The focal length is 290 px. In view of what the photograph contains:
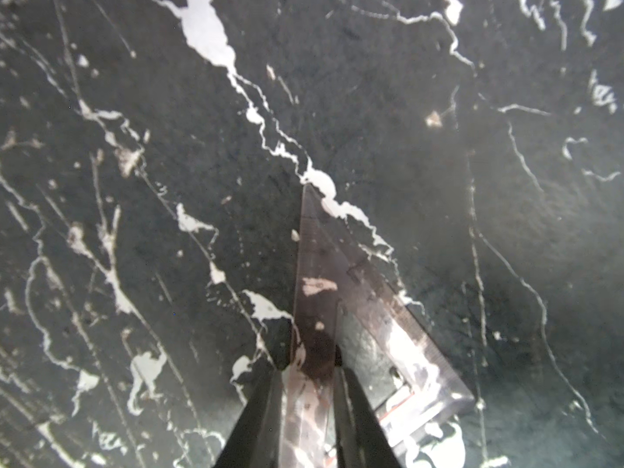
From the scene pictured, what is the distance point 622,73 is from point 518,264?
2.43 inches

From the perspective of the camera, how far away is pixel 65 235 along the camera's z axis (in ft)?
0.267

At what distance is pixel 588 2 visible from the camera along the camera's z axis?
0.082 metres

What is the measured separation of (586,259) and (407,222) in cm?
6.3

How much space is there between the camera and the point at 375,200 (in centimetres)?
8.7

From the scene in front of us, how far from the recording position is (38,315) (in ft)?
0.278

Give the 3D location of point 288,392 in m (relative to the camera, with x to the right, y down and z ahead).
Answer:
(-0.008, 0.048, 0.097)

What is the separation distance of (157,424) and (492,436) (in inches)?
4.50

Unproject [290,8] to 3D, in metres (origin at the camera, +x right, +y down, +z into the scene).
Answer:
(-0.006, -0.056, 0.075)

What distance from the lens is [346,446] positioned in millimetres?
80

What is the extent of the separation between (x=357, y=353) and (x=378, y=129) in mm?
66

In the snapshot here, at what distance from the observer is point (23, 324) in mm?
85

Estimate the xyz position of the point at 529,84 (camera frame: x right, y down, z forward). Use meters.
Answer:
(0.064, -0.042, 0.085)

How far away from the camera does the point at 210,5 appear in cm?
7.3

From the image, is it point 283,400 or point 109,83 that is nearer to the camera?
point 109,83

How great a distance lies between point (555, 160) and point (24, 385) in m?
0.173

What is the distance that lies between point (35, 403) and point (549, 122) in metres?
0.174

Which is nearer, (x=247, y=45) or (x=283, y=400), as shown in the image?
(x=247, y=45)

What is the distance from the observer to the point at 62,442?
0.306 ft

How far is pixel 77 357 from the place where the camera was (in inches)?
3.48
